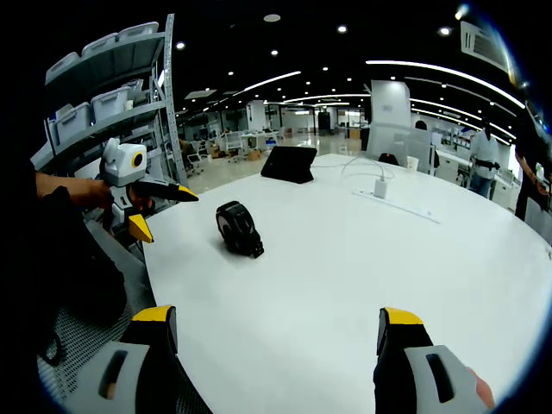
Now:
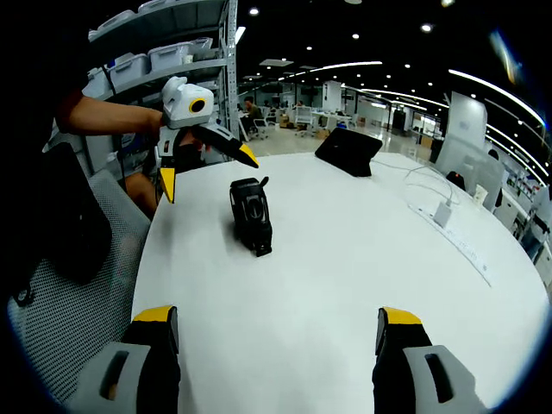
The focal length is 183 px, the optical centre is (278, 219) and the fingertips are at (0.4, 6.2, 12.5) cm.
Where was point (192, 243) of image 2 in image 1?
[192, 266]
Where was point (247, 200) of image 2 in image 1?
[238, 216]
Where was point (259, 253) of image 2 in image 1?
[255, 255]
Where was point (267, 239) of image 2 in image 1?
[258, 242]
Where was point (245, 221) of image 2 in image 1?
[240, 233]
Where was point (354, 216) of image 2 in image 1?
[312, 212]
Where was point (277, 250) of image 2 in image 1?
[267, 250]
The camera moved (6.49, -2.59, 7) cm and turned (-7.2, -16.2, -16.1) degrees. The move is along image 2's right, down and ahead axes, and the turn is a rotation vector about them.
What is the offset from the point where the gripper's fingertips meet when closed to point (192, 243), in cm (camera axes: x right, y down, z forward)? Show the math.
Match in image 1: (192, 266)
Lens distortion: small
Corrected for the turn = (192, 266) rotated by (7.2, 16.2, 16.1) degrees = (244, 223)
Disparity in x = 244 - 192 = 52 px
Pixels from centre = 244 - 278 = -34 px
Depth = (focal length * move right - pixels from centre * move ahead) / disparity = (183 * 6.49 - (-34) * 7) / 52 = (1187.67 - (-238)) / 52 = 1425.67 / 52 = 27.4 cm
Right of the camera: about -13.9 cm
Down from the camera: about 4.0 cm
Offset = (right, down, depth) - fingertips = (-13.9, 4.0, 27.4) - (0.4, 6.2, 12.5) = (-14.3, -2.2, 14.9) cm
Would closing now pinch that exact spot? no
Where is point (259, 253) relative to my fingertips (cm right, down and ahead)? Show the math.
Match in image 1: (255, 255)
Lens distortion: small
Corrected for the turn = (255, 255) rotated by (7.2, 16.2, 16.1) degrees = (301, 231)
Disparity in x = 301 - 259 = 42 px
Pixels from centre = 301 - 278 = 23 px
Depth = (focal length * move right - pixels from centre * move ahead) / disparity = (183 * 6.49 - 23 * 7) / 42 = (1187.67 - 161) / 42 = 1026.67 / 42 = 24.4 cm
Right of the camera = (x - centre x) * depth / focal length = (259 - 278) * 24.4 / 183 = -2.5 cm
Down from the camera = (y - centre y) * depth / focal length = (253 - 219) * 24.4 / 183 = 4.5 cm
Offset = (right, down, depth) - fingertips = (-2.5, 4.5, 24.4) - (0.4, 6.2, 12.5) = (-2.9, -1.7, 11.9) cm
Would closing now pinch that exact spot? no
